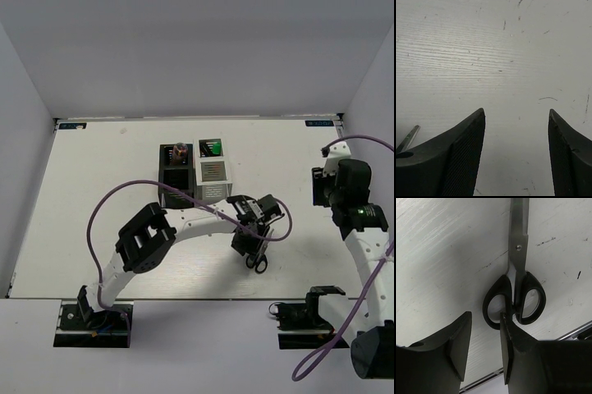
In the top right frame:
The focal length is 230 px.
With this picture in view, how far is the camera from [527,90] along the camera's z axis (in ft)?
1.104

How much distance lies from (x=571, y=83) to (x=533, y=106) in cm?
7.1

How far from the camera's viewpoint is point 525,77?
1.105ft

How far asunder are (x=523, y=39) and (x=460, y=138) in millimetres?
265

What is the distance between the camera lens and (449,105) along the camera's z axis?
0.330 meters

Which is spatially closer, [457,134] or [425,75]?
[457,134]

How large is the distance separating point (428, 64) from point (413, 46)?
3.2 centimetres

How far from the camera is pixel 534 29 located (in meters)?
0.339

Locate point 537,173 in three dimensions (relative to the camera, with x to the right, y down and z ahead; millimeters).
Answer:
(63, 110, 335)

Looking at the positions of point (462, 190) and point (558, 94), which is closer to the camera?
point (462, 190)

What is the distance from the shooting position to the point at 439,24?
0.331 meters

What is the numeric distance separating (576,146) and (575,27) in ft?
0.998

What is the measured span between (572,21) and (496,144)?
22.0 centimetres

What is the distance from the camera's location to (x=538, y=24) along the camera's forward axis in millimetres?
339

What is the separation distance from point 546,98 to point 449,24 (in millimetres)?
176

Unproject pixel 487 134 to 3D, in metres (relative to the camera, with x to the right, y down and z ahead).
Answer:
(-0.008, 0.051, 0.332)

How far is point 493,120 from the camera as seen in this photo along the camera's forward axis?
33.3 centimetres

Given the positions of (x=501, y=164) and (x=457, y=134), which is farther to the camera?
(x=501, y=164)

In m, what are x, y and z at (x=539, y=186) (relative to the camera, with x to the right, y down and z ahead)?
(0.067, 0.129, 0.335)

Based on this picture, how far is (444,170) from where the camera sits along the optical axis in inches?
3.20

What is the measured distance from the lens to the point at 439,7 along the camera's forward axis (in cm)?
33.2
